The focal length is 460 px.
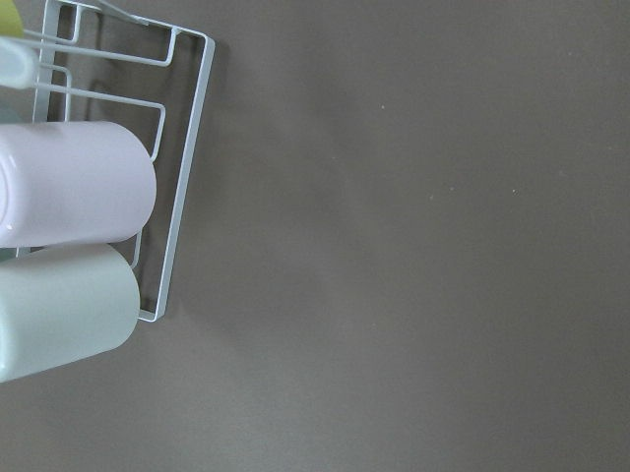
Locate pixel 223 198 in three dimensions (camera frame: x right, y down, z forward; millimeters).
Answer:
(-72, -32, 358)

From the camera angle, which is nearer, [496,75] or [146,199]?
[146,199]

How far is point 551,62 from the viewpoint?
0.989 feet

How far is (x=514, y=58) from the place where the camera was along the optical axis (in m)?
0.30

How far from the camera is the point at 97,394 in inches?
16.15

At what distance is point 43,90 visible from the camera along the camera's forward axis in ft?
1.19

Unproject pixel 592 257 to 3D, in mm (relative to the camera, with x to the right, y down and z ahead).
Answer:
(192, 13, 317)

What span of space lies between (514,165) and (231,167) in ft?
0.67

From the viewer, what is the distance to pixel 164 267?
0.37 meters

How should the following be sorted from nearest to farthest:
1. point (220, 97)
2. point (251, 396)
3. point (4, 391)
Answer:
1. point (220, 97)
2. point (251, 396)
3. point (4, 391)

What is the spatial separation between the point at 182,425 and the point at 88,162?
26.1 centimetres

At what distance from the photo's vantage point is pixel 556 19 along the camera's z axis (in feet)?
0.97

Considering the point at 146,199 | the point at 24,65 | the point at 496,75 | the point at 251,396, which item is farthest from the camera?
the point at 251,396

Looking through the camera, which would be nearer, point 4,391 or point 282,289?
point 282,289

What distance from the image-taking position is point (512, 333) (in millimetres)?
336

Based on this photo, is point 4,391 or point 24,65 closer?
point 24,65

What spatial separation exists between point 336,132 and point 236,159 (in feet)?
0.26

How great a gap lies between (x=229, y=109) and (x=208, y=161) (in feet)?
0.14

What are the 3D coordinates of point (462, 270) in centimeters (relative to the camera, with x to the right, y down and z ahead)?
(10.7, 2.4, 33.5)

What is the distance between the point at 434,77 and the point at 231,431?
0.33 metres

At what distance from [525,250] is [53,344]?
30.2 centimetres

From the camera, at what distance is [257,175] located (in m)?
0.35

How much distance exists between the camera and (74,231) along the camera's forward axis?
0.24 meters
